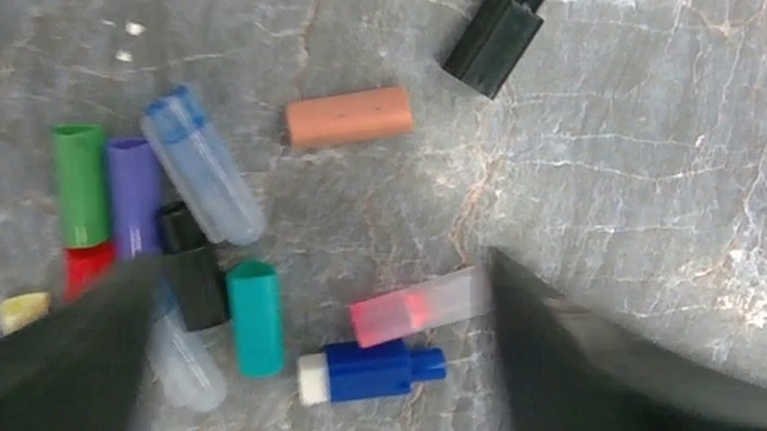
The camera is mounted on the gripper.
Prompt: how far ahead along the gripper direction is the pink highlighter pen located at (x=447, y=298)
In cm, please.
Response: 1.4 centimeters

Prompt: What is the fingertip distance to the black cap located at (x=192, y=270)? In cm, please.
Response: 4.6 centimeters

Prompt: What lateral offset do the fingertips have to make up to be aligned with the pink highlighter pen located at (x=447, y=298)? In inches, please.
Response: 1.4 inches right

